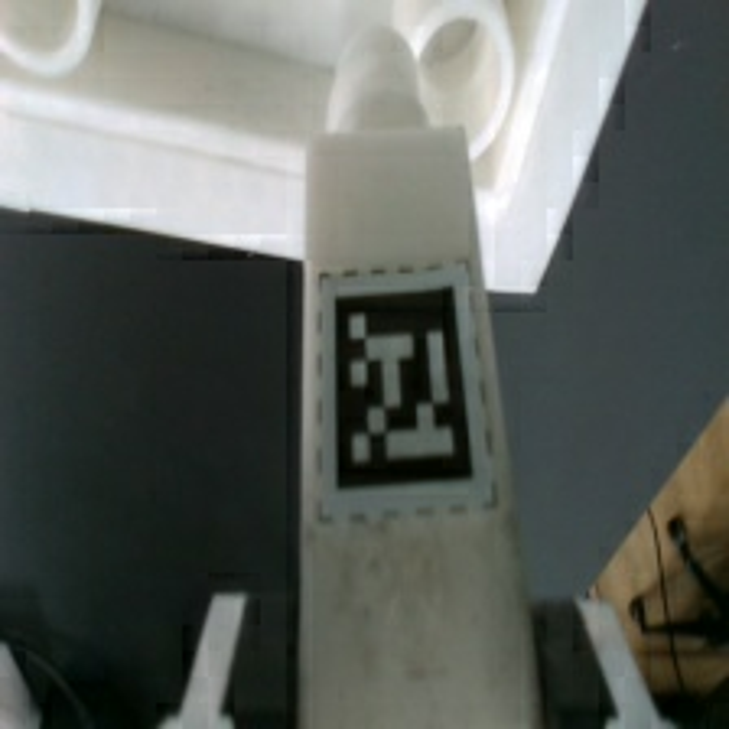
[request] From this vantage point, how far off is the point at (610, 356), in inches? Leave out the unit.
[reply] 9.6
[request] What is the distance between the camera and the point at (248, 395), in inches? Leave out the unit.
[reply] 9.6
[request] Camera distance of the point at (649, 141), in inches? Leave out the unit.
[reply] 7.5
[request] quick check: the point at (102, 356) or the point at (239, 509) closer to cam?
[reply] point at (102, 356)
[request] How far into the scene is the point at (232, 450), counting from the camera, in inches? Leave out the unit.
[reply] 10.4
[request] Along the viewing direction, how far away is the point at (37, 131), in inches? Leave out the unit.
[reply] 5.6
